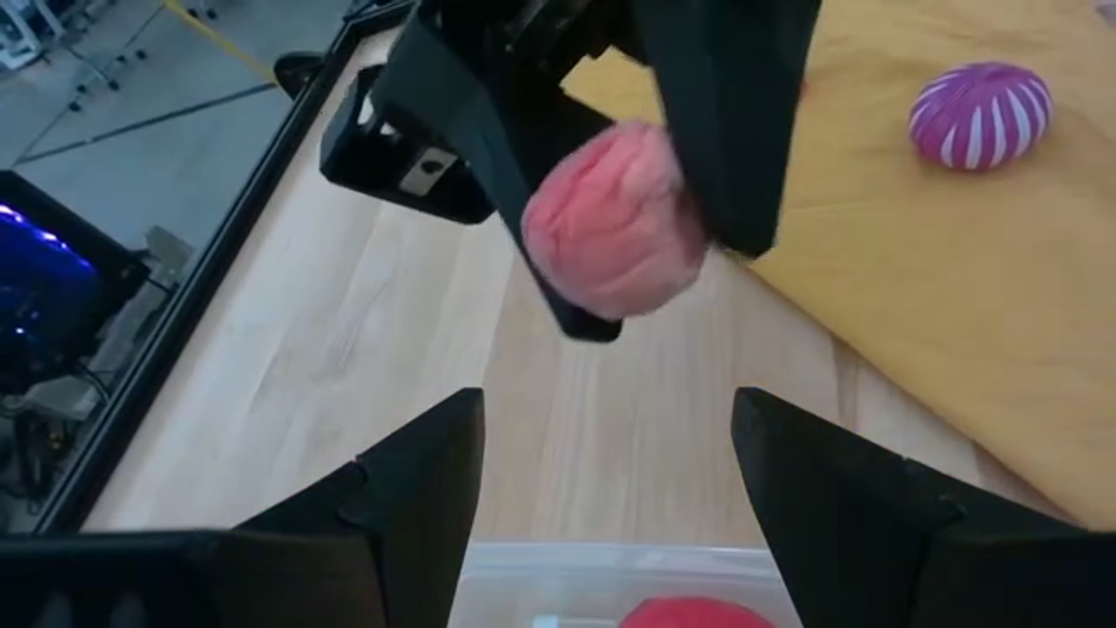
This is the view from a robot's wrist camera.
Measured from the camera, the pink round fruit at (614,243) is 7.8 cm away.
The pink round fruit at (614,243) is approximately 2.5 cm in width.
